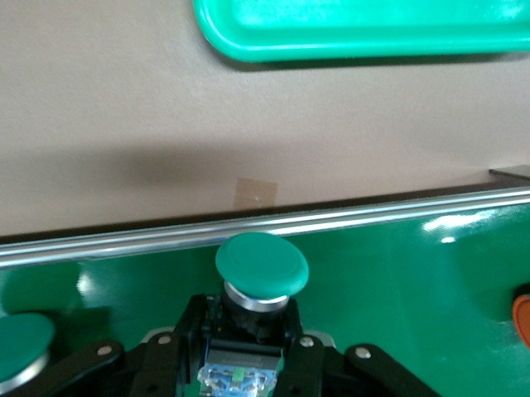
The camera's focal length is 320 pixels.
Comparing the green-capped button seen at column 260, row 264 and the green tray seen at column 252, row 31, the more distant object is the green tray.
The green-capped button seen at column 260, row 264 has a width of 1.5 in.
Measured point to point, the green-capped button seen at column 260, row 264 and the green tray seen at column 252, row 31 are 5.7 in apart.
